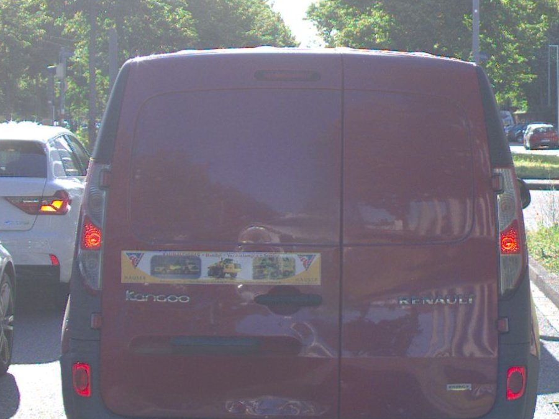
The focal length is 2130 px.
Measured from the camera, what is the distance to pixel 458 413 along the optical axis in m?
7.52

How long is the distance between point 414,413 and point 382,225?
666 mm

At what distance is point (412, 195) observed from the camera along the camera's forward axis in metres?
7.48

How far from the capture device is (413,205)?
7.50m

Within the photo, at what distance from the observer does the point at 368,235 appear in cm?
751

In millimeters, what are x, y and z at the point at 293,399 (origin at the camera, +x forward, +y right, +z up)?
(7546, 50, -666)

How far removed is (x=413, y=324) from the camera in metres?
7.49

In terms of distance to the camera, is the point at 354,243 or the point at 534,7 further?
the point at 534,7

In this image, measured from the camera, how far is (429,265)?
7.47m

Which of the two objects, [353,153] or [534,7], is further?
[534,7]

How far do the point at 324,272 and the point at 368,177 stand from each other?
14.5 inches

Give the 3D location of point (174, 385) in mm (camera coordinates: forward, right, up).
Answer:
(7526, -366, -615)

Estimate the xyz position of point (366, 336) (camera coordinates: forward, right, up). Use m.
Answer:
(7.48, 0.30, -0.44)

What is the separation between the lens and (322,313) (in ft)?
24.4

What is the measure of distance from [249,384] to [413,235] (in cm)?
78

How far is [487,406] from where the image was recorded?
7523 mm

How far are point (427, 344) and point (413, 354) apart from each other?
60 mm

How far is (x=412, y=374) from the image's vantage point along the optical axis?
7475 mm

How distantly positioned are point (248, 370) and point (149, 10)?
64.3 m

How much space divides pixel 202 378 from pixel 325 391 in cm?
46

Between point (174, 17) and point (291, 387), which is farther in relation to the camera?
point (174, 17)
